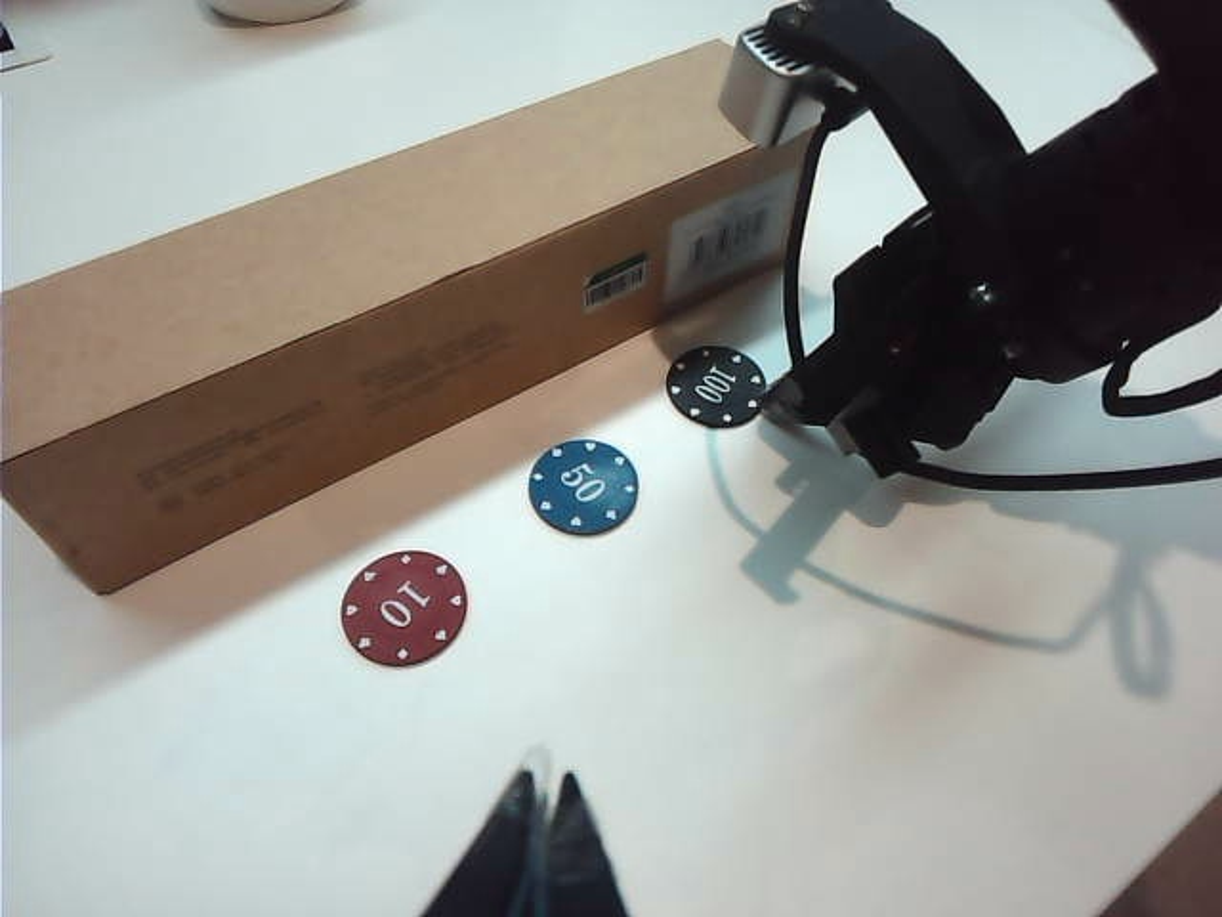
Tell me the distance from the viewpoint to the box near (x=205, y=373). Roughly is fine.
0.24 m
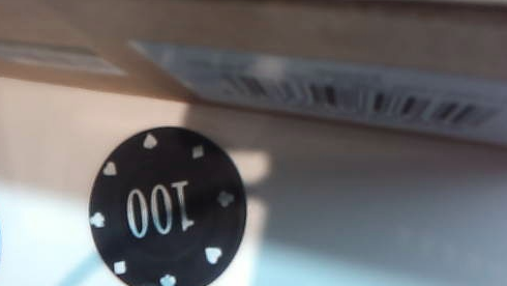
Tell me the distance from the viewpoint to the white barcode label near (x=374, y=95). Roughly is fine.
0.07 m
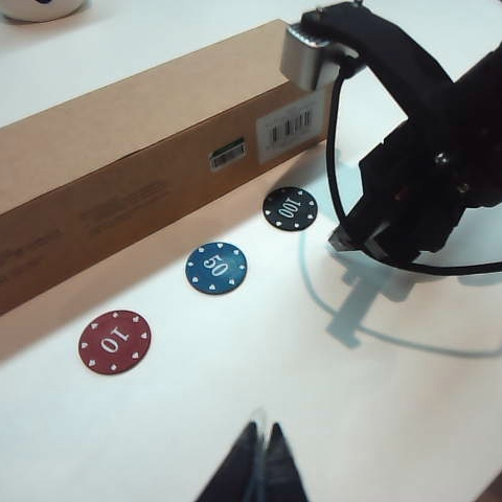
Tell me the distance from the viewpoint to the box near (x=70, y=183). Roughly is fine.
0.25 m
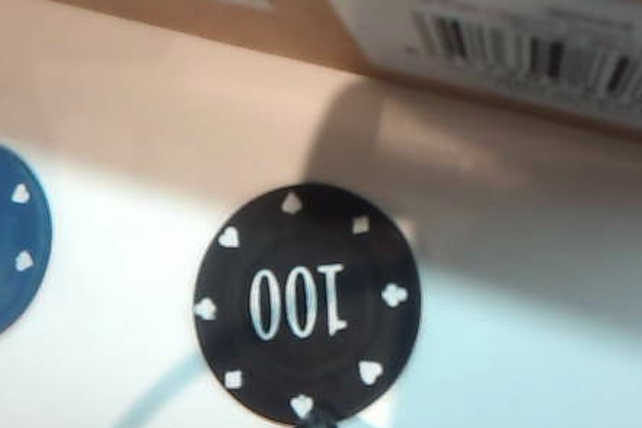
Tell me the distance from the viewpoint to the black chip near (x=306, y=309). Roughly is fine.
0.11 m
